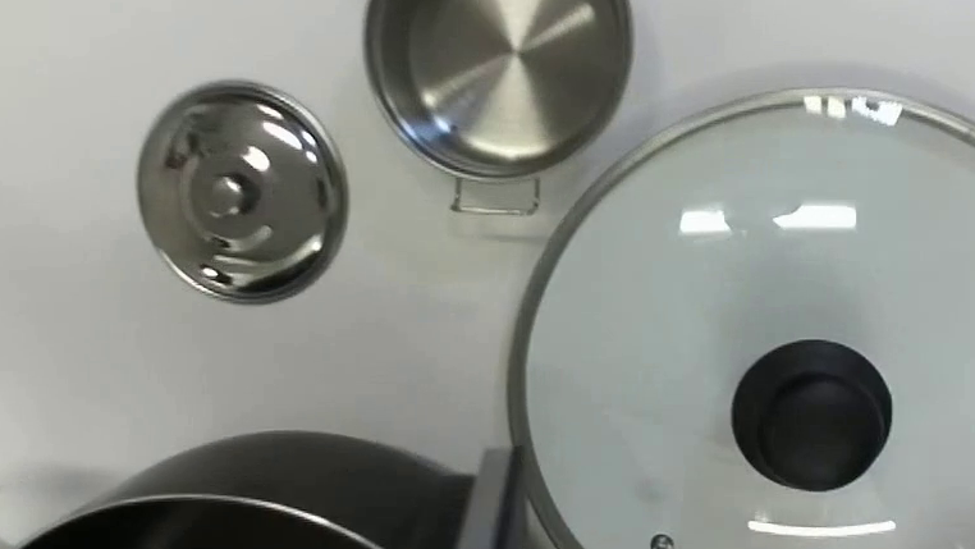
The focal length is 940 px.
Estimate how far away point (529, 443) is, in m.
0.423
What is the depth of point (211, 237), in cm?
41.5
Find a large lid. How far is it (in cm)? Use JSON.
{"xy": [825, 337], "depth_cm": 39.6}
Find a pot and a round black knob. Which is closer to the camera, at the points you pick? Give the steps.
Pot: pixel (251, 499), depth ≈ 32.4 cm
Round black knob: pixel (814, 394), depth ≈ 36.6 cm
Depths: 32.4 < 36.6
Closer: pot
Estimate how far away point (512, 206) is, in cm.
40.2
